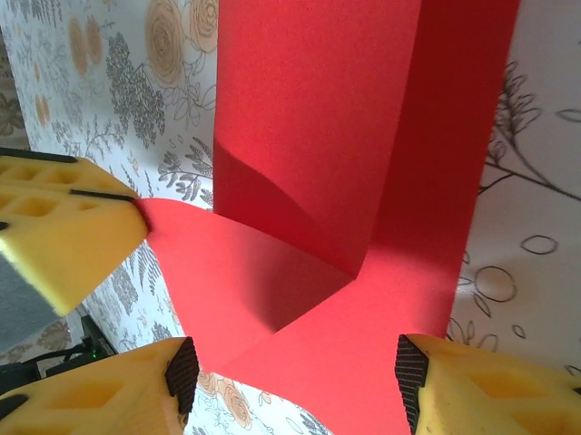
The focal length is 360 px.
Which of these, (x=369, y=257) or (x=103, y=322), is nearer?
(x=369, y=257)

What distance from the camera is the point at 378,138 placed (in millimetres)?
95

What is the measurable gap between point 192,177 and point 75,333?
59.5cm

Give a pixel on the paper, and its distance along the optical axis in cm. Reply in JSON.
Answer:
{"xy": [317, 118], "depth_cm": 10.8}

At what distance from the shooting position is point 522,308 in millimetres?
80

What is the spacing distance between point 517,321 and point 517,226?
23 millimetres

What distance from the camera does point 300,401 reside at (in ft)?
0.495

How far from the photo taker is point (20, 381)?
0.376m

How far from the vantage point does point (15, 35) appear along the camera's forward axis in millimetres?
428

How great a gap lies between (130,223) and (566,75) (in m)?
0.122

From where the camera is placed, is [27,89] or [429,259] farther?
[27,89]

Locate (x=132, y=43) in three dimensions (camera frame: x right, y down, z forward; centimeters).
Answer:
(-8.9, -9.7, 19.5)

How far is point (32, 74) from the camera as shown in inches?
16.22

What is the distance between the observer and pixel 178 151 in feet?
0.606

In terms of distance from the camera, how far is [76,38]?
0.864 ft

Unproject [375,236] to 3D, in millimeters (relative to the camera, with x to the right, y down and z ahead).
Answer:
(24, 5, 103)

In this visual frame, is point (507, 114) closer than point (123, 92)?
Yes

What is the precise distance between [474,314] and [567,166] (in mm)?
41
